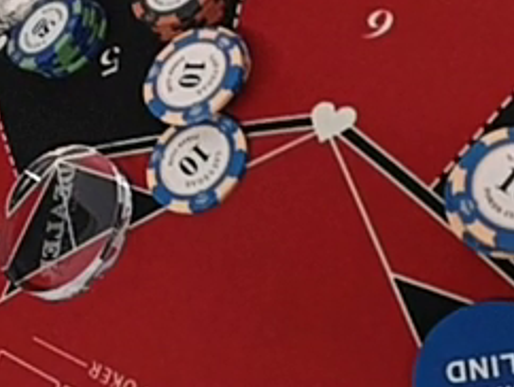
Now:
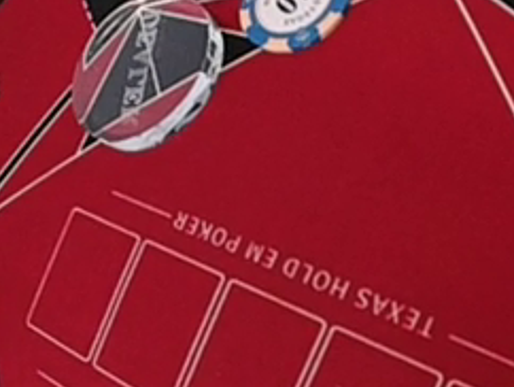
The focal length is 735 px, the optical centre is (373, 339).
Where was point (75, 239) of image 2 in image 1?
[1, 379]
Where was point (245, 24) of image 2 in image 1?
[151, 183]
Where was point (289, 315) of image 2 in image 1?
out of view
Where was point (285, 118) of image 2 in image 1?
[187, 277]
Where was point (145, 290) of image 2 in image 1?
out of view
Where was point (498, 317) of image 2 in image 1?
out of view
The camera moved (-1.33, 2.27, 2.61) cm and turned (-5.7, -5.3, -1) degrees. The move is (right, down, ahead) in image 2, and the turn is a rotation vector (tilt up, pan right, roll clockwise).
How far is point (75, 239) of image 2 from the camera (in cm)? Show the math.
Same point in image 1: (1, 379)
Lens distortion: too large to triangulate
Depth ≈ 24.4 cm
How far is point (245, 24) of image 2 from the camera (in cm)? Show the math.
Same point in image 1: (151, 183)
Lens distortion: too large to triangulate
Depth ≈ 23.0 cm
